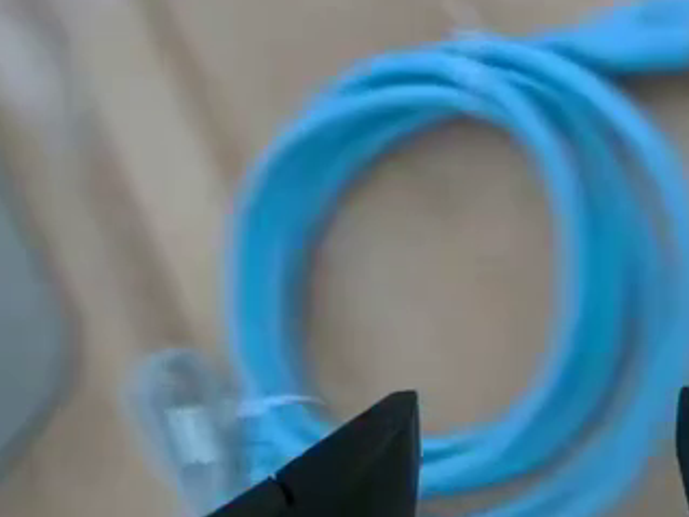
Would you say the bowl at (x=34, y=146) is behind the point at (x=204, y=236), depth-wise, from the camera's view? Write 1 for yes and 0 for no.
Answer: Can't see any bowl.
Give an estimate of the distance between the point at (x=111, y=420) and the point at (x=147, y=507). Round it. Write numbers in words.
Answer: Four centimetres.
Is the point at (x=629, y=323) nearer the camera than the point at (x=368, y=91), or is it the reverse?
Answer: The point at (x=629, y=323).
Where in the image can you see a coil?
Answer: (x=476, y=293)
